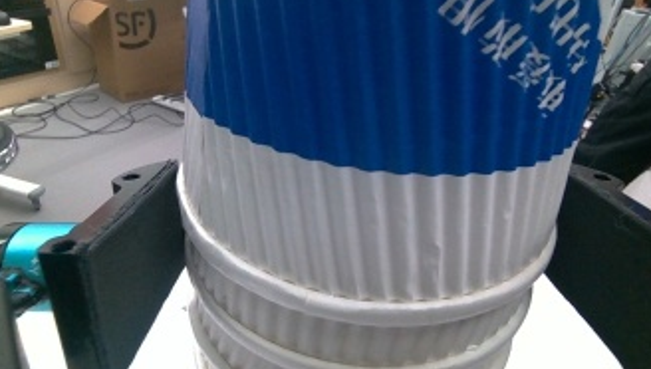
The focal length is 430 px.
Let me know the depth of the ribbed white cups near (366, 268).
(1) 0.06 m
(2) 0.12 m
1
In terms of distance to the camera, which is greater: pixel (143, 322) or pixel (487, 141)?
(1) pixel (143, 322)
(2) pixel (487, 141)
1
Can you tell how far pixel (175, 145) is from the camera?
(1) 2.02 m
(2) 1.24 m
1
